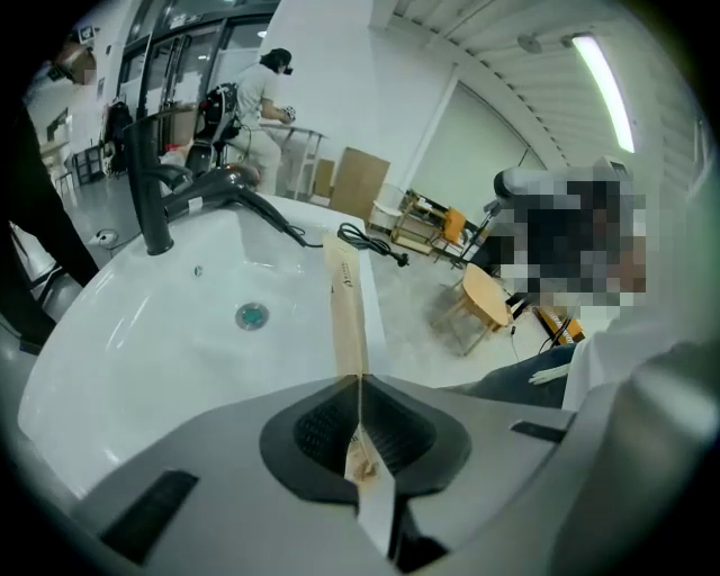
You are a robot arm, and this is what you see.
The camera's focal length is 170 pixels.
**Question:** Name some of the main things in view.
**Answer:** Sink, faucet, hair dryer, power cord, wooden stool, chairs, table, people

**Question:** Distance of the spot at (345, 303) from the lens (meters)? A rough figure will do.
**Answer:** I'd estimate 0.13m.

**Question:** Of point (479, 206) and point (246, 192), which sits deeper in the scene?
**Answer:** point (479, 206)

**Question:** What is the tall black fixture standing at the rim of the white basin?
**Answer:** A faucet

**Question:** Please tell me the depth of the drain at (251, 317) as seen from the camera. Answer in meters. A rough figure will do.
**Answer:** Approximately 0.27m.

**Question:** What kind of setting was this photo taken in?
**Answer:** It is an indoor room with white walls, a bright ceiling light and a pale floor.

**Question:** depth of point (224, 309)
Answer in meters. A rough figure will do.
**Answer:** It's about 0.26m away.

